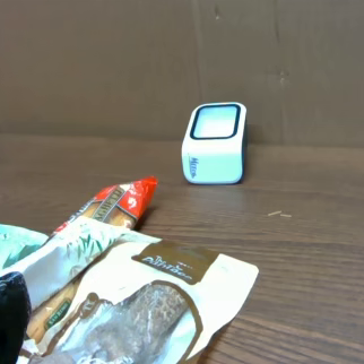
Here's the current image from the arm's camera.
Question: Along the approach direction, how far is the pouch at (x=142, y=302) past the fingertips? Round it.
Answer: The pouch at (x=142, y=302) is 0.16 metres ahead.

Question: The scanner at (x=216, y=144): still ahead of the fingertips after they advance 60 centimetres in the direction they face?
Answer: Nope.

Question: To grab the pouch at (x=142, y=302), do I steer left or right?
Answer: Left, judging by the image.

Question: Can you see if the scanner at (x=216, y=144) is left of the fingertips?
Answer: Nope.

